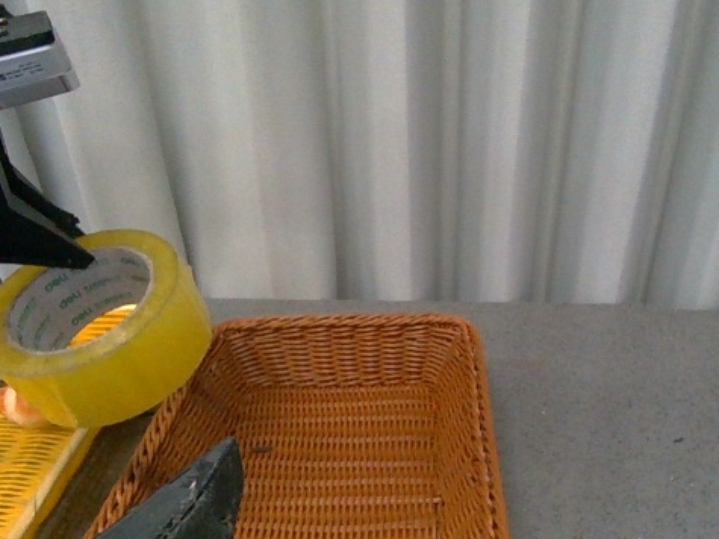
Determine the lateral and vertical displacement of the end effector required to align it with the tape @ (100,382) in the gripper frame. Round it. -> 18 cm left and 11 cm down.
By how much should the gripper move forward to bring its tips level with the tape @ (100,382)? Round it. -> 17 cm.
